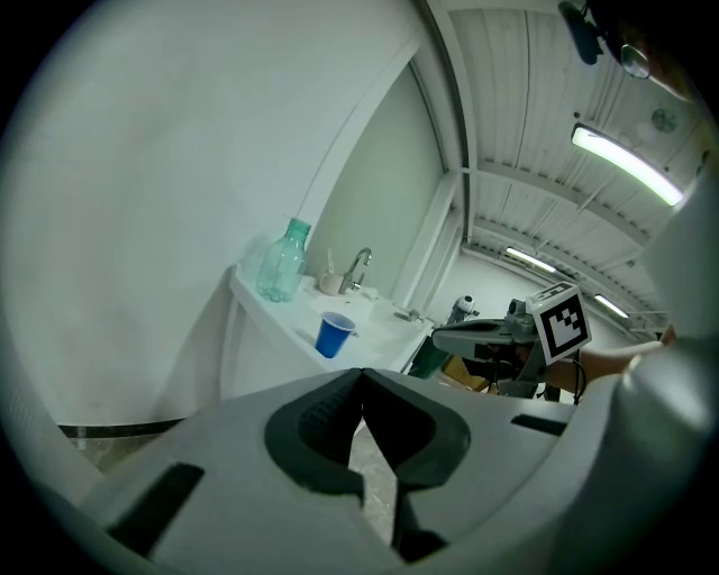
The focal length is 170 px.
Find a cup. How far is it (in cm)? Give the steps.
Location: (333, 332)
Opposite edges: (320, 327), (344, 342)
Span in pixels = √((344 - 320)² + (342 - 327)²) = 28 px
Real span ≈ 5.4 cm
Depth = focal length · real span / span in pixels = 170 · 5.4 / 28 = 32.8 cm
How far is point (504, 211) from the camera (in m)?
2.529
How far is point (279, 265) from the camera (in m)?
0.447
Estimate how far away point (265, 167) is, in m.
0.409
